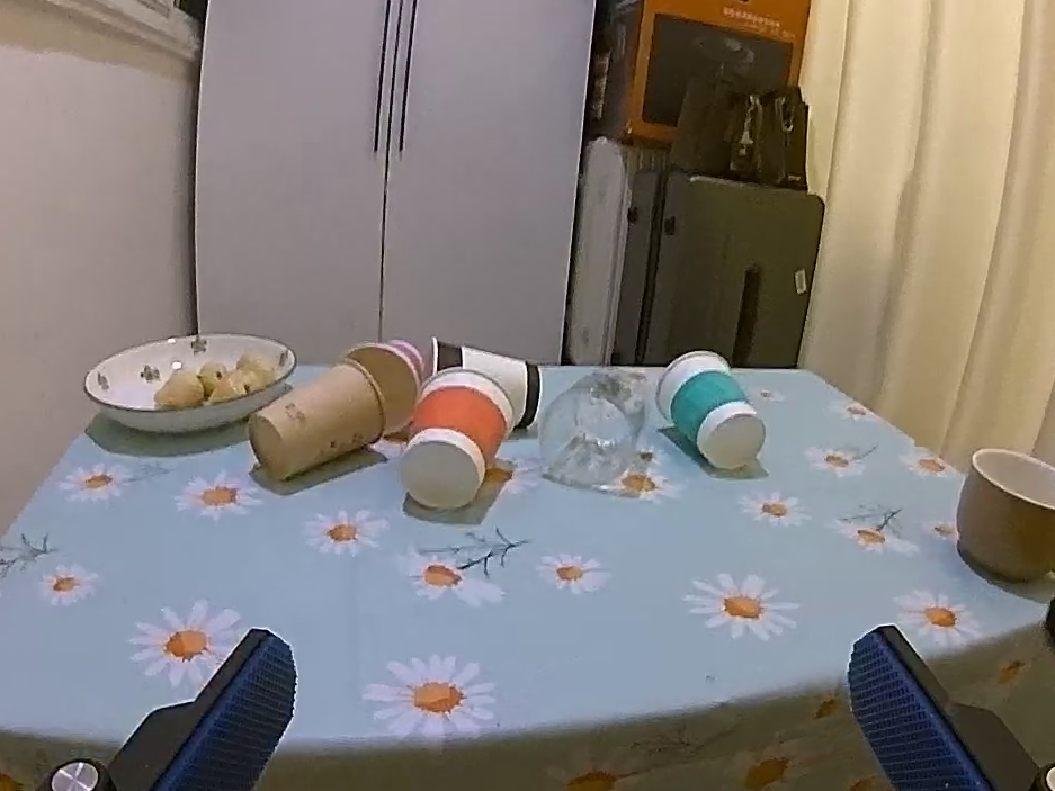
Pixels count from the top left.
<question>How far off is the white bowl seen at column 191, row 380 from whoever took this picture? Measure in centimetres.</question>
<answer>53.5 cm</answer>
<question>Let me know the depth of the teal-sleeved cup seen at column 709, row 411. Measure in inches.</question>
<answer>21.7 in</answer>
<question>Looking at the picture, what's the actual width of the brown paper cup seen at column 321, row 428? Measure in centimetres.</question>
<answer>5.7 cm</answer>
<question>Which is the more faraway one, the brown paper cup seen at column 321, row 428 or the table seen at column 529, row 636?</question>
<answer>the brown paper cup</answer>
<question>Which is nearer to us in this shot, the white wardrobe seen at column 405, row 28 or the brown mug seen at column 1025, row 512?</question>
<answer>the brown mug</answer>
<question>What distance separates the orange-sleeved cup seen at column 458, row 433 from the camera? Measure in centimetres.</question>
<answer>44.7 cm</answer>
